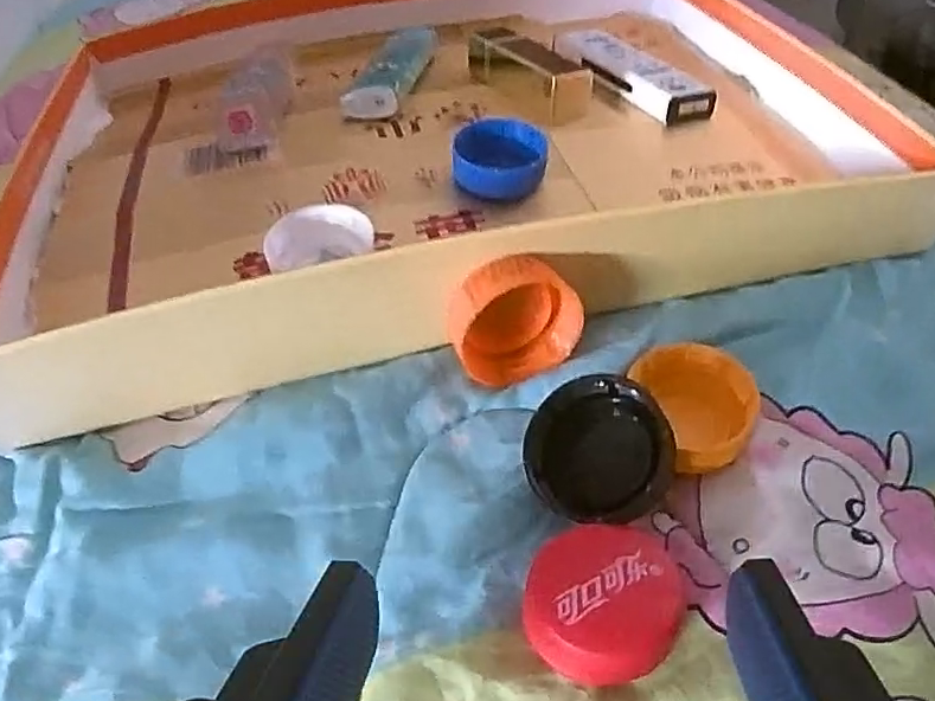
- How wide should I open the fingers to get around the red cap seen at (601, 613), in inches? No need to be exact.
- 1 in.
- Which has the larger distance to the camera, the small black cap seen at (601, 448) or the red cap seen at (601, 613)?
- The small black cap.
